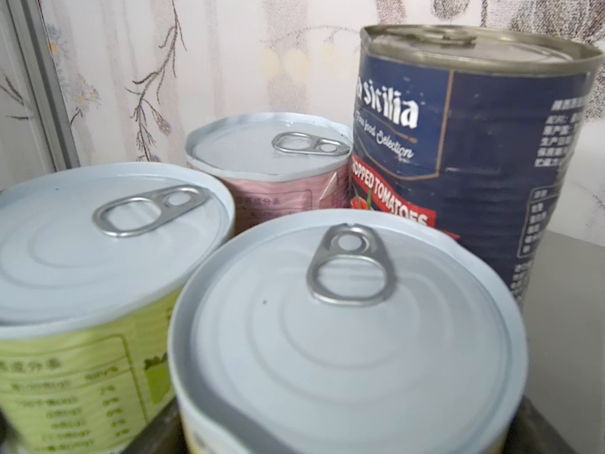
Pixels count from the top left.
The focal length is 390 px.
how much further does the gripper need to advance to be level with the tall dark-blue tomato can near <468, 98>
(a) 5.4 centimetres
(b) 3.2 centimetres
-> (b)
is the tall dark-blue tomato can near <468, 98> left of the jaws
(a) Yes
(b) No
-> (b)
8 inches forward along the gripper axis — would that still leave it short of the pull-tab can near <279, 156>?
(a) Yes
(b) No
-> (b)
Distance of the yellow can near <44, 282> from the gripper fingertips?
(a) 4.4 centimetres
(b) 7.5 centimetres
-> (b)
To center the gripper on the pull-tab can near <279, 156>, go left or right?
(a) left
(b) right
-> (a)
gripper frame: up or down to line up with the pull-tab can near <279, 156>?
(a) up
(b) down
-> (a)
